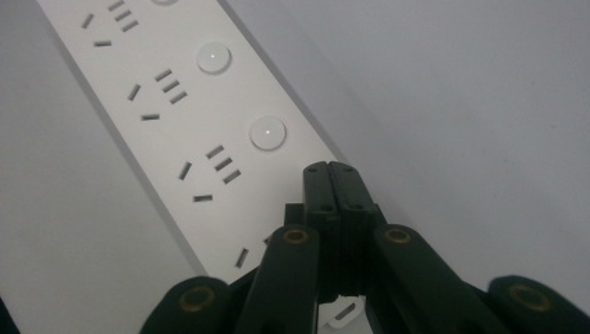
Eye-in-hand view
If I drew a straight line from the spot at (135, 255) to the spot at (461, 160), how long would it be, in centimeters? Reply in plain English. It comes to 17.0 cm.
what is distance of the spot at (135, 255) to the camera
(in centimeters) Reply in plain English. 14.7 cm from the camera.
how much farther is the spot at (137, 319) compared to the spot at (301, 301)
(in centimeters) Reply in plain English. 9.1 cm.
